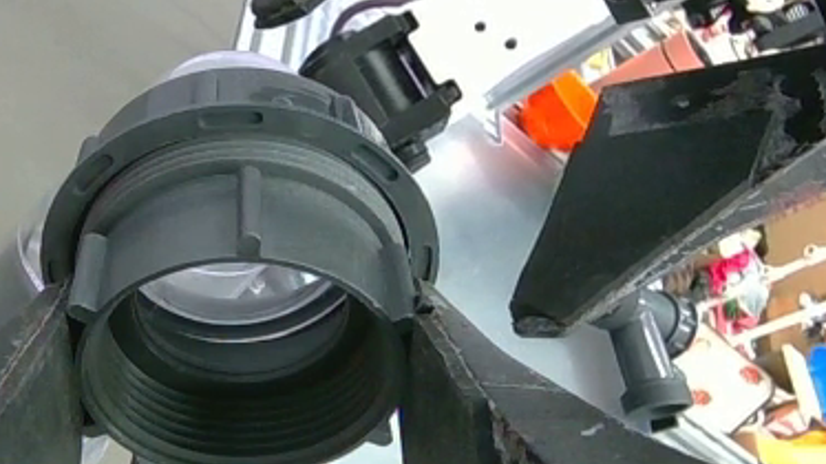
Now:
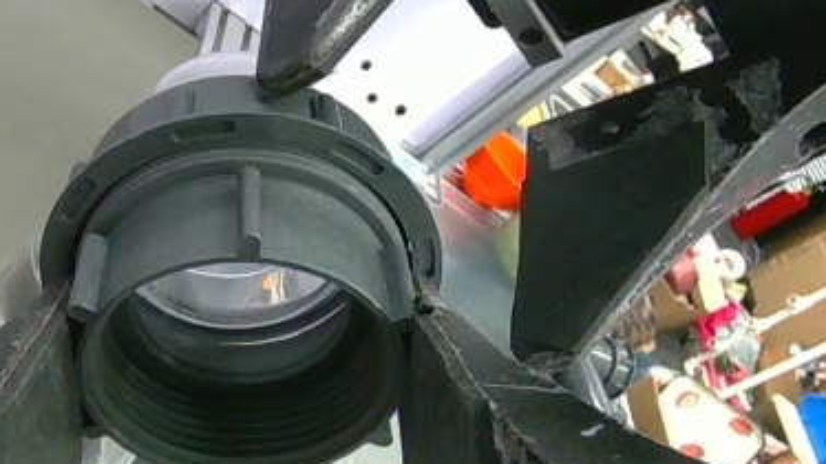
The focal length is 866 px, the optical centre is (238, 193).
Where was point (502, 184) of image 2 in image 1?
[566, 124]
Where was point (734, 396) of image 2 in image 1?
[741, 344]
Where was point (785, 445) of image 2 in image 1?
[791, 395]
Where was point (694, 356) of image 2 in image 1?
[704, 301]
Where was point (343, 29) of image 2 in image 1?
moved
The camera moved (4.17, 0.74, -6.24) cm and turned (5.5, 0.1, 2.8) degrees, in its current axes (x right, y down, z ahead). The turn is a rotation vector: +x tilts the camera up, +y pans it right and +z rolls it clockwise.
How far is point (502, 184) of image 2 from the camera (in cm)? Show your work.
Match in image 1: (566, 124)
Lens distortion: small
Corrected for the turn = (566, 124) rotated by (-5.5, -0.1, -2.8) degrees = (561, 191)
Shift in x = 561 - 502 = 59 px
Pixels from centre = 561 - 238 = 323 px
Depth = (focal length * move right - pixels from centre * move ahead) / shift = (866 * 4.17 - 323 * (-6.24)) / 59 = (3611.22 - (-2015.52)) / 59 = 5626.74 / 59 = 95.4 cm
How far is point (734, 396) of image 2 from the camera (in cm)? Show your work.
Match in image 1: (741, 344)
Lens distortion: small
Corrected for the turn = (741, 344) rotated by (-5.5, -0.1, -2.8) degrees = (758, 406)
Shift in x = 758 - 734 = 24 px
Pixels from centre = 758 - 238 = 520 px
Depth = (focal length * move right - pixels from centre * move ahead) / shift = (866 * 4.17 - 520 * (-6.24)) / 24 = (3611.22 - (-3244.8)) / 24 = 6856.02 / 24 = 285.7 cm
